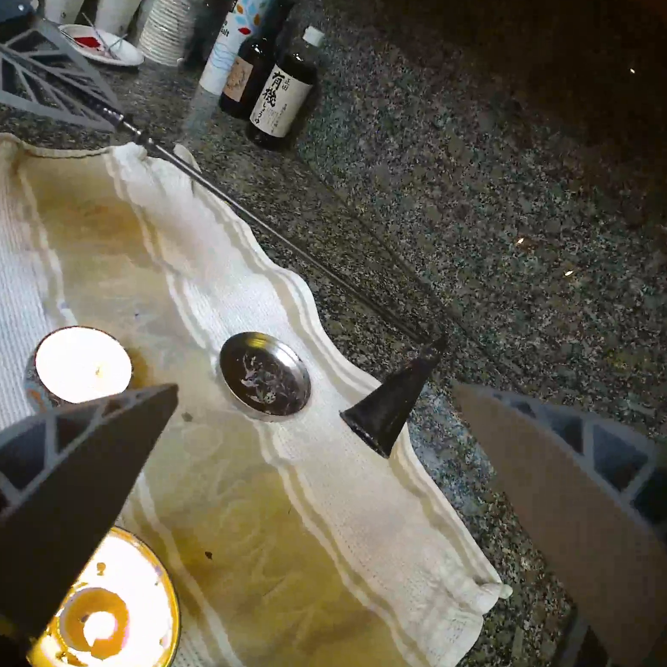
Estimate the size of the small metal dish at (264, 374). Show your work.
Real size ≈ 8.3 cm
Edge pixels: (221, 349), (308, 398)
Size in pixels = √((308 − 221)² + (398 − 349)²) = 100 px
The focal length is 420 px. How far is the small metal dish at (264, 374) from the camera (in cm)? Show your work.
Depth = focal length × real size ÷ size in pixels = 420 × 8.3 ÷ 100 = 34.9 cm
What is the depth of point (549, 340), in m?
0.52
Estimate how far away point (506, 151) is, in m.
0.53
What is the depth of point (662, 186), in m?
0.42
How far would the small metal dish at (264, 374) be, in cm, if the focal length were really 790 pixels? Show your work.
Depth = focal length × real size ÷ size in pixels = 790 × 8.3 ÷ 100 = 65.6 cm
